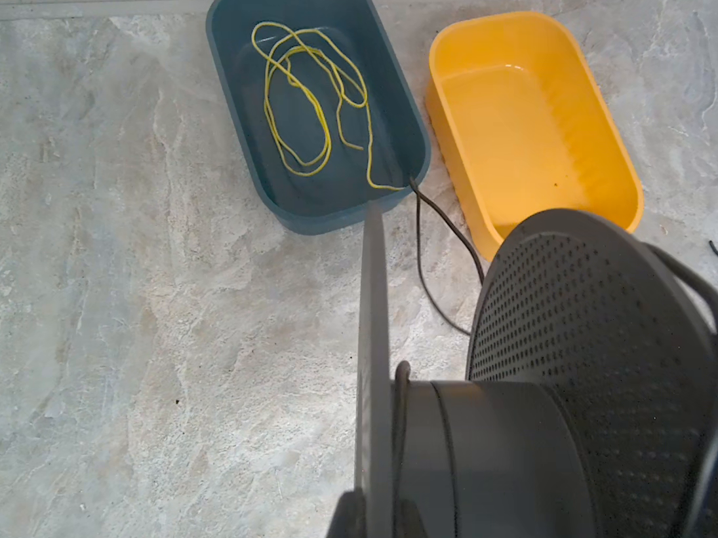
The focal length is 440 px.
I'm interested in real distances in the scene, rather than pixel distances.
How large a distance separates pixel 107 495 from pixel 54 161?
0.964ft

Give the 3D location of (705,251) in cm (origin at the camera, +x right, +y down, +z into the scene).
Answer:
(38.4, -1.7, 47.9)

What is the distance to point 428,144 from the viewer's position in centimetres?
40.2

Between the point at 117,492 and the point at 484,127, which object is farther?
the point at 484,127

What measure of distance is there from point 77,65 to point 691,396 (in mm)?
564

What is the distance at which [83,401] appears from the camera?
382 millimetres

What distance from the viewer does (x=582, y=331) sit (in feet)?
0.406

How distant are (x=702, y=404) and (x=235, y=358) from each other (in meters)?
0.369

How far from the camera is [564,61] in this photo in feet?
1.515

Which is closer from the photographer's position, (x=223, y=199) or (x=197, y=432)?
(x=197, y=432)

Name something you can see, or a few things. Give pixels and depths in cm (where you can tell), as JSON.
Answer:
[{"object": "yellow bin", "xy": [528, 128], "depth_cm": 49.0}, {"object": "black cable", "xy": [418, 244]}, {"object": "thin yellow-green cord", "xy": [305, 98]}, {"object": "teal bin", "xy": [236, 115], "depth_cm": 38.8}]

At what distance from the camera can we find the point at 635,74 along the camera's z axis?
53.1 cm

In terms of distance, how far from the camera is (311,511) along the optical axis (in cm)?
37.8

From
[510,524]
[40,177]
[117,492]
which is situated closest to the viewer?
[510,524]

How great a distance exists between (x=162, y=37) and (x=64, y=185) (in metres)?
0.183

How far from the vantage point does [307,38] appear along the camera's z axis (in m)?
0.473

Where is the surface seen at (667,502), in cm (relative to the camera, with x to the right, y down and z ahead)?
(6.4, 4.5, 9.1)

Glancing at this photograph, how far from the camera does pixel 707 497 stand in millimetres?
82
